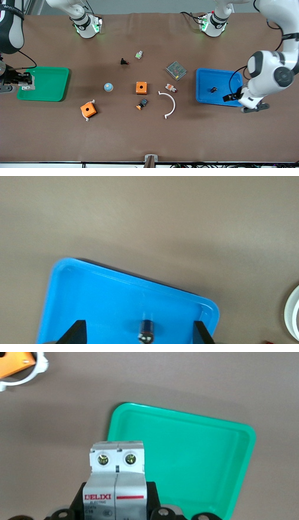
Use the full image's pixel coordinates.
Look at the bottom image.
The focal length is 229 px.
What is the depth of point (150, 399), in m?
0.502
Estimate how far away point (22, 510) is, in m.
0.519
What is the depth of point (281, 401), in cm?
53.9
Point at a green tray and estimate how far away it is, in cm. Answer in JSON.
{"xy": [191, 457], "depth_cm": 54.1}
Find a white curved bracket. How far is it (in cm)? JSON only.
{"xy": [38, 369], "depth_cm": 44.6}
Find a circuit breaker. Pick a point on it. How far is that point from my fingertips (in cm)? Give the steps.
Where the fingertips would meet: at (118, 493), depth ≈ 16.4 cm
Circuit breaker: at (118, 493), depth ≈ 12.8 cm
Forward = object depth - fingertip depth = 12.8 - 16.4 = -3.6 cm
Right of the fingertips ≈ 0.2 cm
Down from the fingertips ≈ -1.3 cm
Total distance = √(forward² + right² + down²) = √((-3.6)² + 0.2² + (-1.3)²) = 3.8 cm
